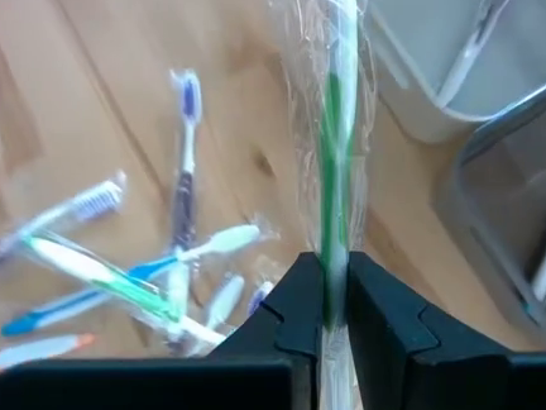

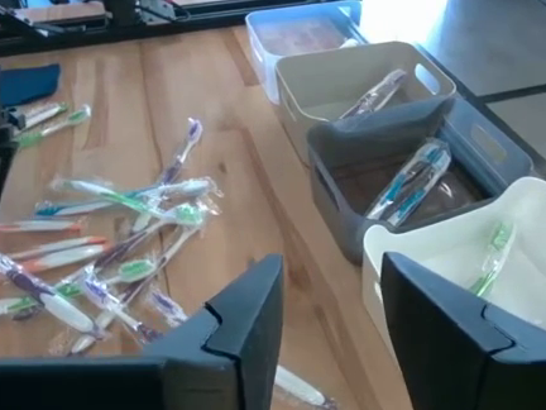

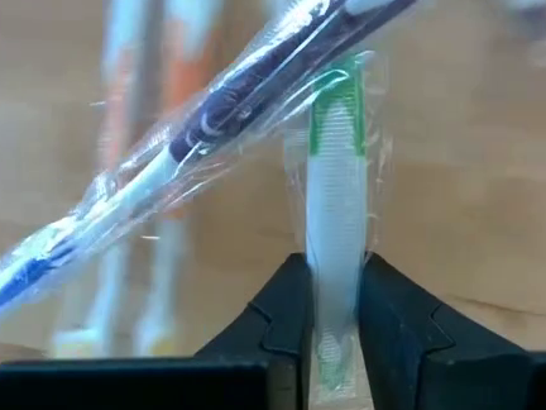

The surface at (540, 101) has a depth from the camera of 12.9 centimetres.
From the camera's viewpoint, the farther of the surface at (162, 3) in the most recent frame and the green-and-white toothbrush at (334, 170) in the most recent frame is the surface at (162, 3) in the most recent frame.
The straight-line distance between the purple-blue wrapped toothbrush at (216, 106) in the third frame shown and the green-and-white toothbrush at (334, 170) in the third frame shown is 4.0 centimetres.
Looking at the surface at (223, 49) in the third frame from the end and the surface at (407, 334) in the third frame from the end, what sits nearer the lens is the surface at (407, 334) in the third frame from the end.
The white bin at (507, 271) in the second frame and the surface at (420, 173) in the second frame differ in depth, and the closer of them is the white bin at (507, 271) in the second frame.
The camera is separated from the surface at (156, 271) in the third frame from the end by 27.1 centimetres.
